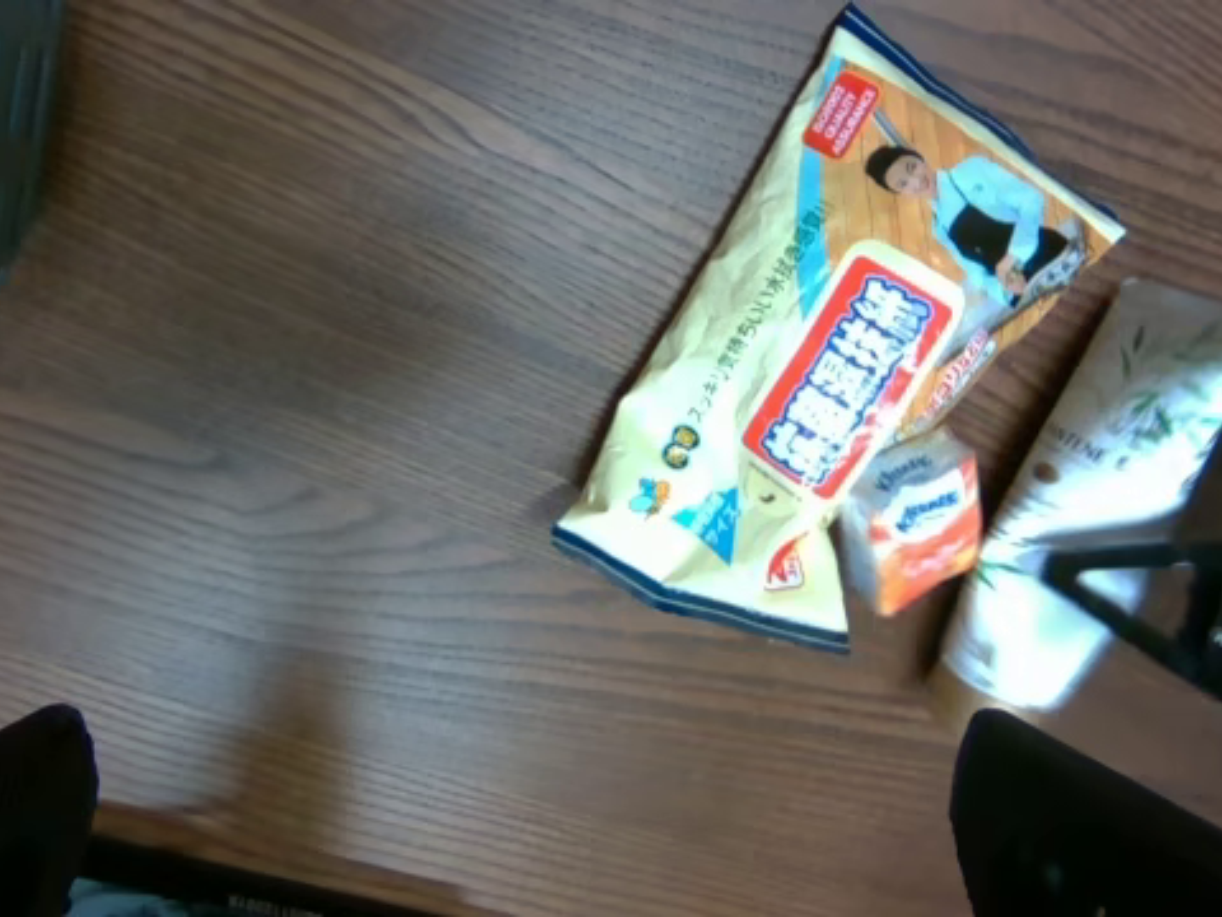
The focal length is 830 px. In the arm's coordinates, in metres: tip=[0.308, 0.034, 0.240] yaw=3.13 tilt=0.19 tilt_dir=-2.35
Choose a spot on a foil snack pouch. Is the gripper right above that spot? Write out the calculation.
Foil snack pouch: at (907, 243)
Where the gripper would land: (430, 348)
Error right in the picture: about 0.186 m
Error up in the picture: about 0.043 m
Picture right, in the arm's axes = (cos(yaw), sin(yaw)) = (cos(3.13), sin(3.13)) = (-1.000, 0.012)
Picture up, in the arm's axes = (-sin(yaw), cos(yaw)) = (-0.012, -1.000)
Move = error right * picture right + error up * picture up = 0.186 * (-1.000, 0.012) + 0.043 * (-0.012, -1.000) = (-0.187, -0.041) m
Goal = tip + move = (0.308, 0.034) + (-0.187, -0.041) = (0.121, -0.007) m
Length of the move = sqrt((-0.187)^2 + (-0.041)^2) = 0.191 m
Lined up (within 0.02 m)? 0.191 >= 0.02, so no
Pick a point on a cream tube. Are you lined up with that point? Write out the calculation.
Cream tube: at (1179, 352)
Where the gripper would land: (430, 348)
Error right in the picture: about 0.312 m
Error up in the picture: about 0.000 m
Picture right, in the arm's axes = (cos(yaw), sin(yaw)) = (cos(3.13), sin(3.13)) = (-1.000, 0.012)
Picture up, in the arm's axes = (-sin(yaw), cos(yaw)) = (-0.012, -1.000)
Move = error right * picture right + error up * picture up = 0.312 * (-1.000, 0.012) + 0.000 * (-0.012, -1.000) = (-0.312, 0.004) m
Goal = tip + move = (0.308, 0.034) + (-0.312, 0.004) = (-0.004, 0.038) m
Length of the move = sqrt((-0.312)^2 + 0.004^2) = 0.312 m
Lined up (within 0.02 m)? 0.312 >= 0.02, so no
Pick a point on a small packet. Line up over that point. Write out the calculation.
Small packet: at (912, 518)
Where the gripper would land: (430, 348)
Error right in the picture: about 0.197 m
Error up in the picture: about -0.067 m
Picture right, in the arm's axes = (cos(yaw), sin(yaw)) = (cos(3.13), sin(3.13)) = (-1.000, 0.012)
Picture up, in the arm's axes = (-sin(yaw), cos(yaw)) = (-0.012, -1.000)
Move = error right * picture right + error up * picture up = 0.197 * (-1.000, 0.012) + (-0.067) * (-0.012, -1.000) = (-0.196, 0.069) m
Goal = tip + move = (0.308, 0.034) + (-0.196, 0.069) = (0.112, 0.103) m
Length of the move = sqrt((-0.196)^2 + 0.069^2) = 0.208 m
Lined up already (within 0.02 m)? 0.208 >= 0.02, so no
